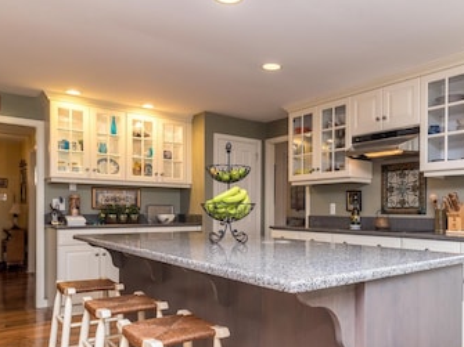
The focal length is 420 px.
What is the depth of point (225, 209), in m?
2.037
